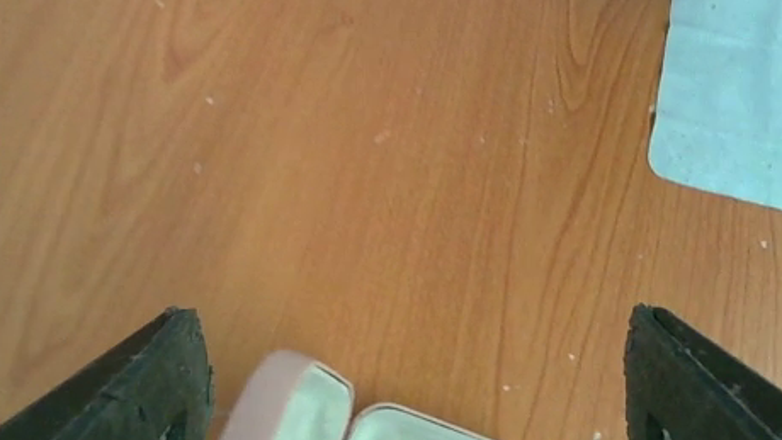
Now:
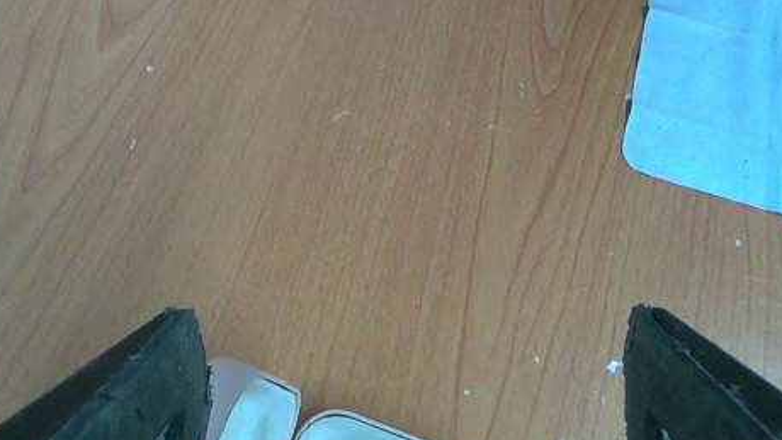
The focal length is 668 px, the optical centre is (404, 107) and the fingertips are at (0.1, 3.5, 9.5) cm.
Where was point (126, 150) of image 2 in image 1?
[192, 175]
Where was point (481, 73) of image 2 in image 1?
[512, 93]
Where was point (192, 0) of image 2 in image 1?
[246, 37]
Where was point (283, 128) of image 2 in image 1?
[330, 150]
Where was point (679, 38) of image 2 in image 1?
[700, 51]
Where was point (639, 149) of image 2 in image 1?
[664, 157]
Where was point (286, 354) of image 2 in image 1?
[339, 355]
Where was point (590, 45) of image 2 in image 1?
[614, 61]
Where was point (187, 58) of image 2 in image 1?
[243, 90]
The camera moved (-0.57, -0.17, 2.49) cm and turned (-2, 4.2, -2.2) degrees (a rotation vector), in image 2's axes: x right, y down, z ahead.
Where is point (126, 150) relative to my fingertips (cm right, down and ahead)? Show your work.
In image 1: (192, 175)
Lens distortion: small
Without the rotation = (192, 175) rotated by (2, -4.2, 2.2) degrees = (135, 144)
Disparity in x = 135 − 126 = 9 px, too small to triangulate
Depth by eye ≈ 27.1 cm
Right of the camera = (x − centre x) × depth ÷ focal length = (126 − 404) × 27.1 ÷ 668 = -11.3 cm
Down from the camera = (y − centre y) × depth ÷ focal length = (150 − 107) × 27.1 ÷ 668 = 1.7 cm
Offset = (right, down, depth) − fingertips = (-11.3, 1.7, 27.1) − (0.1, 3.5, 9.5) = (-11.4, -1.8, 17.6) cm
Between the fingers? no
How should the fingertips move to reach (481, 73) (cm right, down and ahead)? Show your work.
In image 1: (512, 93)
Lens distortion: small
Without the rotation = (512, 93) rotated by (2, -4.2, 2.2) degrees = (463, 73)
Disparity in x = 463 − 481 = -18 px
Pixels from centre = 463 − 404 = 59 px
Depth = (focal length × move right − pixels from centre × move ahead) ÷ disparity = (668 × (-0.57) − 59 × 2.49) ÷ (-18) = (-380.76 − 146.91) ÷ (-18) = -527.67 ÷ (-18) = 29.3 cm
Right of the camera = (x − centre x) × depth ÷ focal length = (481 − 404) × 29.3 ÷ 668 = 3.4 cm
Down from the camera = (y − centre y) × depth ÷ focal length = (73 − 107) × 29.3 ÷ 668 = -1.5 cm
Offset = (right, down, depth) − fingertips = (3.4, -1.5, 29.3) − (0.1, 3.5, 9.5) = (3.3, -5.0, 19.8) cm
Between the fingers? no
